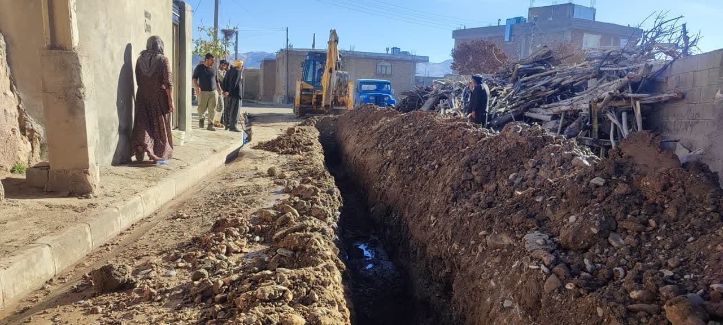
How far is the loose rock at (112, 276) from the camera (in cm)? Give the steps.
Edges: (90, 279), (132, 271)
Real span: about 26.9 cm
Span in pixels = sqrt((132 - 90)^2 + (279 - 271)^2) = 43 px
Focal length: about 450 px
Distance = focal length * real span / span in pixels = 450 * 26.9 / 43 = 281.5 cm
